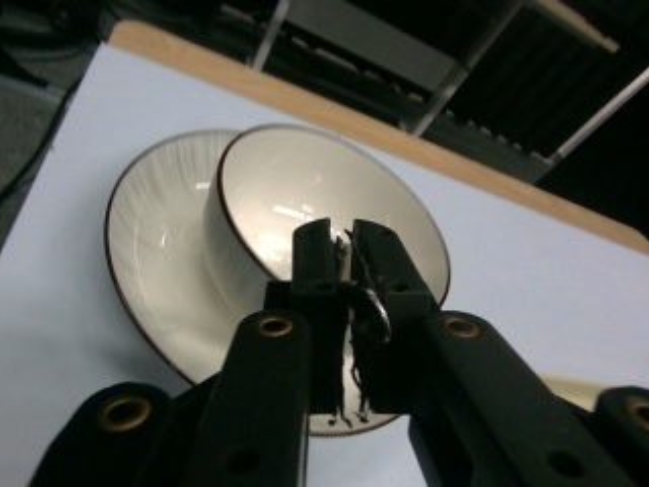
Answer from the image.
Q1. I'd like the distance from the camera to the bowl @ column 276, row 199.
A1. 8.5 in.

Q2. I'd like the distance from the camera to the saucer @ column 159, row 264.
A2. 7.9 in.

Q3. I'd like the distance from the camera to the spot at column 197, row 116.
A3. 12.2 in.

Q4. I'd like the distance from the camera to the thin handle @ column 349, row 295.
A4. 3.3 in.

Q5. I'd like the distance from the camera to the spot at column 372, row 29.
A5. 66.2 in.

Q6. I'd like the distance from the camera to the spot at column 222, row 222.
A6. 6.2 in.

